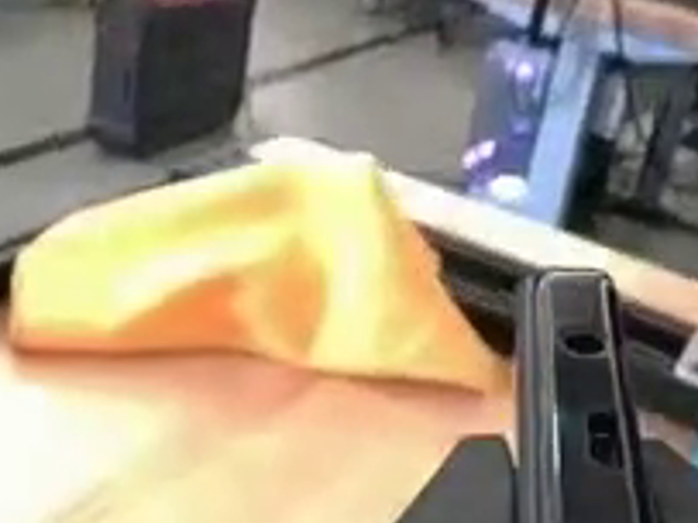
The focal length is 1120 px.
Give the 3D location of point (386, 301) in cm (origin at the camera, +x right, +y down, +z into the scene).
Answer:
(1.9, 1.9, 51.6)

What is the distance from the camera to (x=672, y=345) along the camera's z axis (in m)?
0.57

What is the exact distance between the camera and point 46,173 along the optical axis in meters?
2.81

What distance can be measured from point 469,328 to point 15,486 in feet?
0.73

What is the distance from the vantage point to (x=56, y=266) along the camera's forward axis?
50.7cm

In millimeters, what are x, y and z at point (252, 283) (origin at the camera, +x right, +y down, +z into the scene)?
(-42, 11, 510)

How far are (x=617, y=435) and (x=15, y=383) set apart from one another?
0.42 metres

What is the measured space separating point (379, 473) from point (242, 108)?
3.00m

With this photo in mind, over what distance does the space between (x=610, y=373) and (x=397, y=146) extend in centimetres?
315.6

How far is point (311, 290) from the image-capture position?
0.52m

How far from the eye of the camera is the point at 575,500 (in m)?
0.08

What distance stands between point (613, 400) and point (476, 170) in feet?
8.44

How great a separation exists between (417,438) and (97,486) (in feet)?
0.45

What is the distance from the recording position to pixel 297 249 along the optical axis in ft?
1.70

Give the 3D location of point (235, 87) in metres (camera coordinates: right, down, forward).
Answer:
(-0.324, -0.509, 3.350)

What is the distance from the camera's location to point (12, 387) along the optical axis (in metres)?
0.47

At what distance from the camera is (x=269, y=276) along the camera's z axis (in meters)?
0.51

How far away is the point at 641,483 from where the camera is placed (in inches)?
3.44
